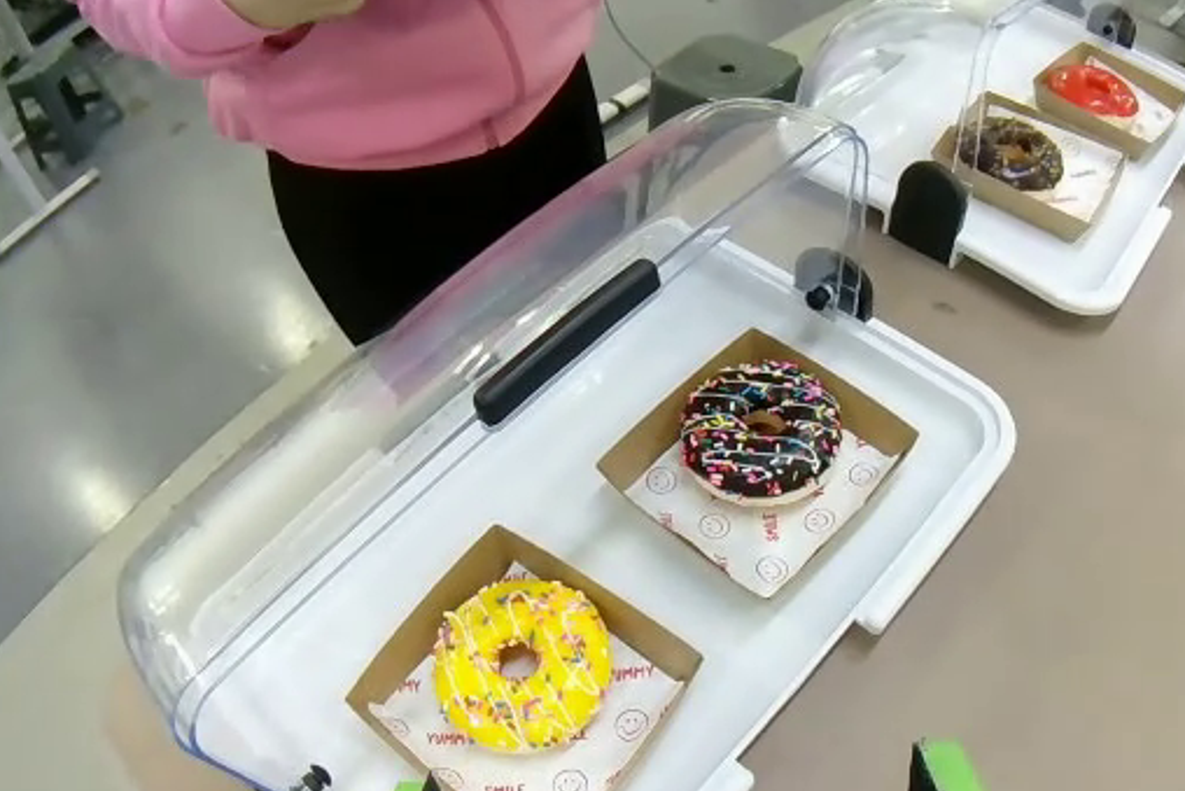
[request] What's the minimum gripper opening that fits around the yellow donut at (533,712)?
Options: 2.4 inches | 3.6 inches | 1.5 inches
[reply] 3.6 inches
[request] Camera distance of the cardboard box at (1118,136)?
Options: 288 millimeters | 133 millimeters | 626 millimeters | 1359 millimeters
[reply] 626 millimeters
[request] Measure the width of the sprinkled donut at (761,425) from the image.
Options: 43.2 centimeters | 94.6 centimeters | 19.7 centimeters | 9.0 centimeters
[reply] 9.0 centimeters
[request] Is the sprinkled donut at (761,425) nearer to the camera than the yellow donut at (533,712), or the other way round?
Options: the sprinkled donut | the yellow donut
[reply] the yellow donut
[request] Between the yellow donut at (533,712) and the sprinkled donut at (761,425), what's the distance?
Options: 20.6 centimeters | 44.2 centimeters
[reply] 20.6 centimeters
